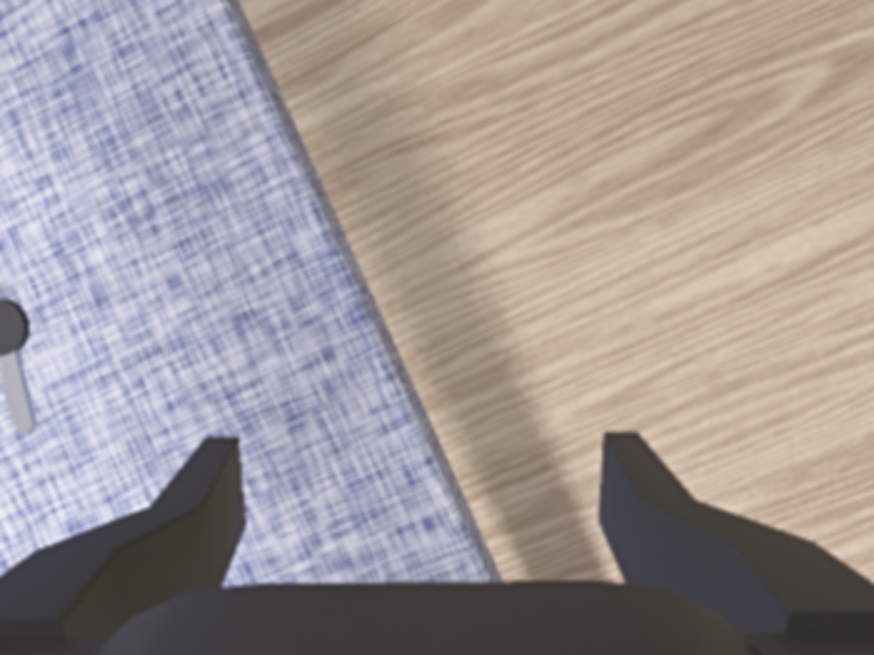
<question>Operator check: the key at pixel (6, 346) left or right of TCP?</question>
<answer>left</answer>
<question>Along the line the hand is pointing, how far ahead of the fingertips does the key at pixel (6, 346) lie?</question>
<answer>0.119 metres</answer>
